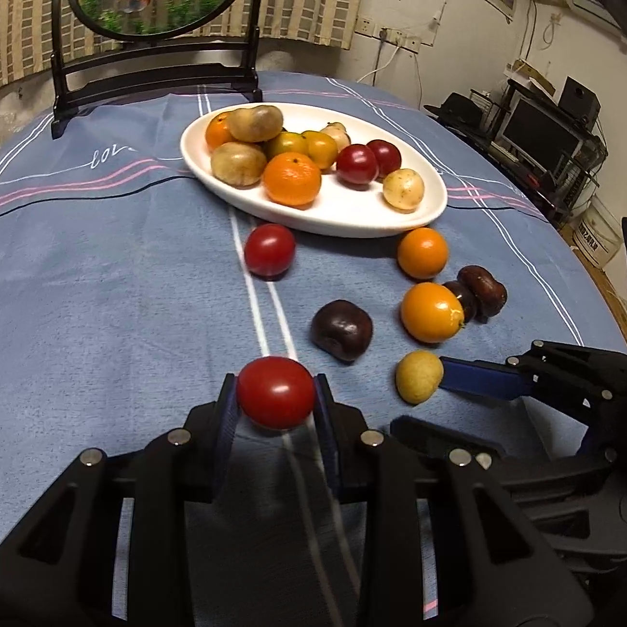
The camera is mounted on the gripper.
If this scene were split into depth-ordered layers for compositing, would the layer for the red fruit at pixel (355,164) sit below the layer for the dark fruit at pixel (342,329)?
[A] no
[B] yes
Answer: [B] yes
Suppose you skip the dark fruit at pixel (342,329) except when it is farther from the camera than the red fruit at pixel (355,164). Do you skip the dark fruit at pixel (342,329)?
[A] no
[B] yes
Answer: [B] yes
